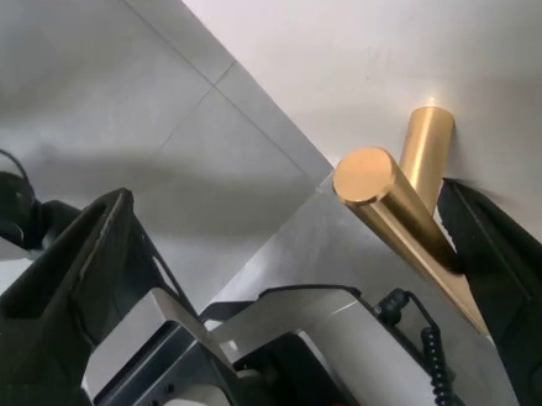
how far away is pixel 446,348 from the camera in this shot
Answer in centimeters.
about 69.2 cm
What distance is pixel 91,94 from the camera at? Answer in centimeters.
about 58.9 cm
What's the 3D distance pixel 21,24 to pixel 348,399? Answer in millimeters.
about 633 mm
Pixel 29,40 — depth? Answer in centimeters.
about 51.1 cm
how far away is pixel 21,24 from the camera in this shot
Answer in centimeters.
about 49.6 cm
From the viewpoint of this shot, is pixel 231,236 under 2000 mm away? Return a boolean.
true
